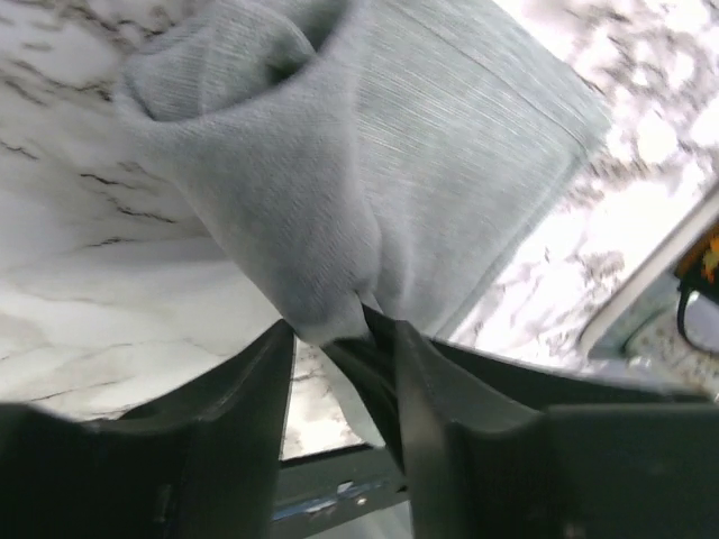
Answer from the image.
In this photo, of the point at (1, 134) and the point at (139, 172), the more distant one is the point at (139, 172).
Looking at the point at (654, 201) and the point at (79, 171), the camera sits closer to the point at (79, 171).
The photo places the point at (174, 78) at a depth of 4.2 in.
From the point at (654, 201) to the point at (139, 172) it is 15.0 in.
